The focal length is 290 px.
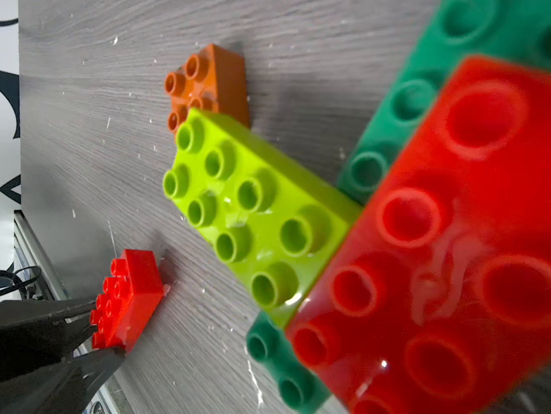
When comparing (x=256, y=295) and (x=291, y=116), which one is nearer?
(x=256, y=295)

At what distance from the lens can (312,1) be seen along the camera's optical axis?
0.360 ft

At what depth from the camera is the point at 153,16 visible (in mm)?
173

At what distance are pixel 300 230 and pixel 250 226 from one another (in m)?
0.016

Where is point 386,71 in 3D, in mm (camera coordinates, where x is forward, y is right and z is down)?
(96, 32, -38)

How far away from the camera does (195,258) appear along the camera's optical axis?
15.9cm

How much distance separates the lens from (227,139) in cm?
8.7

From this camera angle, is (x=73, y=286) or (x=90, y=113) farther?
(x=73, y=286)

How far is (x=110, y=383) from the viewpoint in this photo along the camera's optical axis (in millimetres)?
246

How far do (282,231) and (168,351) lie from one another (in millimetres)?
156

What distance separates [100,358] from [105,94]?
0.193m

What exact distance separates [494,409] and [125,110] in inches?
9.34

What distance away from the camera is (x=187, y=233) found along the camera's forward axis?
16.3 centimetres

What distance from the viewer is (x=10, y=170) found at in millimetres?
538

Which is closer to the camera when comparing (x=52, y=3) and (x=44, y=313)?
(x=44, y=313)

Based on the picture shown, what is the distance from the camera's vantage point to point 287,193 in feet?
0.241

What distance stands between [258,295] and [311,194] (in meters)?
0.029

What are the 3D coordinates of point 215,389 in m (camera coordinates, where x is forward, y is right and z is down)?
(0.153, -0.034, 0.094)

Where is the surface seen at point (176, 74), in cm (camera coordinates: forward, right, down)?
(11.9, -4.3, -5.3)

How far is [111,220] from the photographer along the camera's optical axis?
0.752 feet

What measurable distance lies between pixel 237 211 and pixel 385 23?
0.229ft

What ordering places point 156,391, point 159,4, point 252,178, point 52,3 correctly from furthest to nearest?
point 52,3 → point 156,391 → point 159,4 → point 252,178

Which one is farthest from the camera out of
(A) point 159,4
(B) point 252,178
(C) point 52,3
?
(C) point 52,3
